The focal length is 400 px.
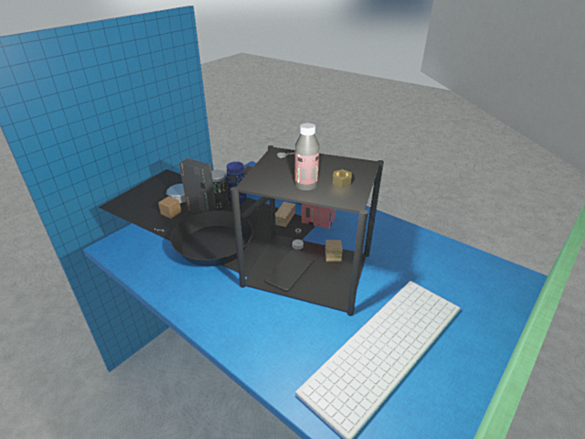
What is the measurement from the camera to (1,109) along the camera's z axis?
3.528 feet

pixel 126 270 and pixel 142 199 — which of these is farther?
pixel 142 199

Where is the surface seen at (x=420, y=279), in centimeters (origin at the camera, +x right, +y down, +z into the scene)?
(33.5, 15.7, 106.5)

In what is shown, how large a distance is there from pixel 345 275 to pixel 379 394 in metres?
0.342

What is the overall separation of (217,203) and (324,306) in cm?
54.1

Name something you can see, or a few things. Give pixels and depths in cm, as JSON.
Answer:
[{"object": "keyboard", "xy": [376, 359], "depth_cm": 84.2}, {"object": "box", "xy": [197, 186], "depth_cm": 123.0}, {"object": "bottle", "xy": [306, 158], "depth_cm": 81.6}, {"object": "block", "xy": [334, 251], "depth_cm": 109.0}]

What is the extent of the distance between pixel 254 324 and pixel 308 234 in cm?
37.6

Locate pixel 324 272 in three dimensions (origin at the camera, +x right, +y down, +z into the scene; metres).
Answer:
(0.084, 0.141, 1.073)

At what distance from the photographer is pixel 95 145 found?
4.391 feet

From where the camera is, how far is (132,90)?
1375 mm

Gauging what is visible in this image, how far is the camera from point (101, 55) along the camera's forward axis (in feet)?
4.088

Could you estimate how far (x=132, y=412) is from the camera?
64.32 inches

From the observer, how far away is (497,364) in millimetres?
860

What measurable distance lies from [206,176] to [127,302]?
2.800 ft

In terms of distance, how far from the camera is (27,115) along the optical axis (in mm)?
1135

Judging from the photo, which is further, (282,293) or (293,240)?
(293,240)

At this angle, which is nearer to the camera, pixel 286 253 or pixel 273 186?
pixel 273 186

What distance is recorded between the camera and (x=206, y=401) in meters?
1.688
